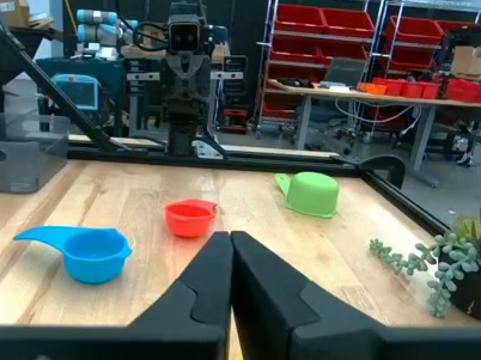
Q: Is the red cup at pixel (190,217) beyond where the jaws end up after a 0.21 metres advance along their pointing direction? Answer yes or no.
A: yes
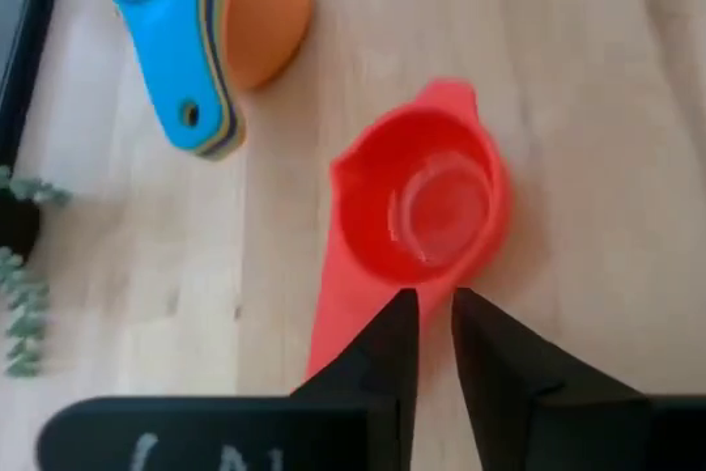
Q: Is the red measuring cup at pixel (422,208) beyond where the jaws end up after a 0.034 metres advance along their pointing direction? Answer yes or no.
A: yes
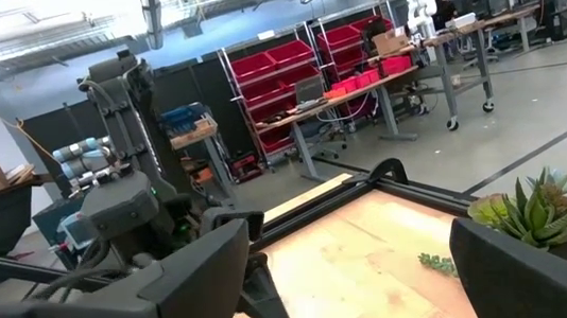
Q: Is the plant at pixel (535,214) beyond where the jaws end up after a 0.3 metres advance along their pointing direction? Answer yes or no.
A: no
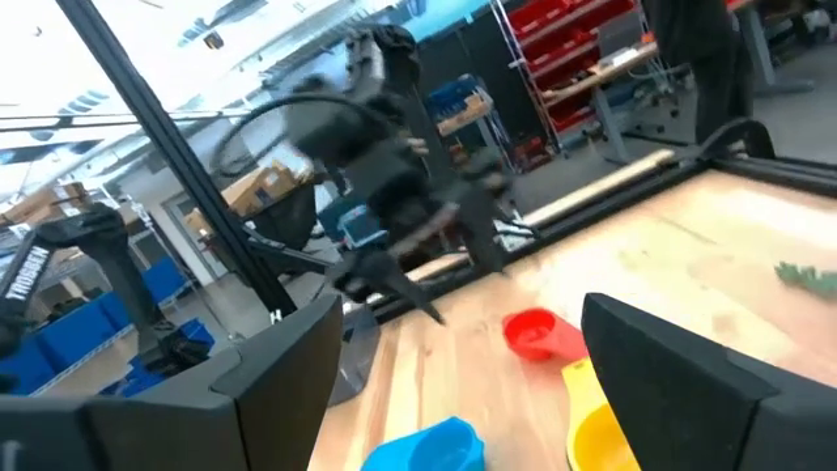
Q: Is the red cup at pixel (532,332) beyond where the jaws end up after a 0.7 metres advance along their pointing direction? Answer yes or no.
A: no
